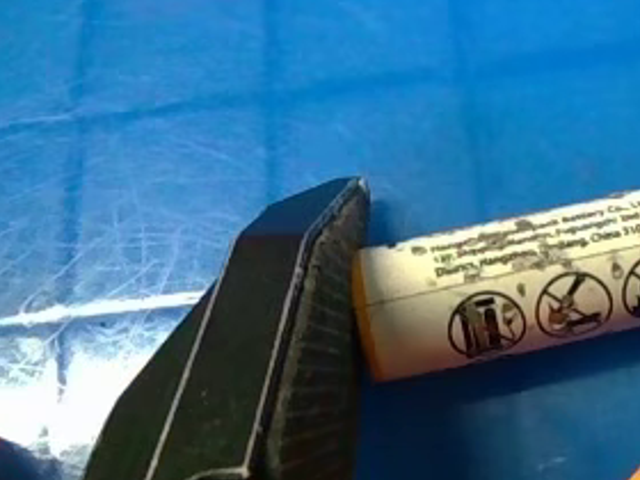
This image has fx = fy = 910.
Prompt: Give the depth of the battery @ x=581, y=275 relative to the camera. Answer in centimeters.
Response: Approximately 9.2 cm

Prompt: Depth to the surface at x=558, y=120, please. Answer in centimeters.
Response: Approximately 11.1 cm

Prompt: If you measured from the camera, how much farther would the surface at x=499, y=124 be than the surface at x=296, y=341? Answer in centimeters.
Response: Approximately 3.9 cm

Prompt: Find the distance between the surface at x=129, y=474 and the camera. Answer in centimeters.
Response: Approximately 6.6 cm

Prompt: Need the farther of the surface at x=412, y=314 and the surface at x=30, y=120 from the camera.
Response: The surface at x=30, y=120

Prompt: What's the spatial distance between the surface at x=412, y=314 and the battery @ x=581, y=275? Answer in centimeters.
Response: Approximately 1.8 cm

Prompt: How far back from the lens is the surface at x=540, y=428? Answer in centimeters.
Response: Approximately 9.7 cm

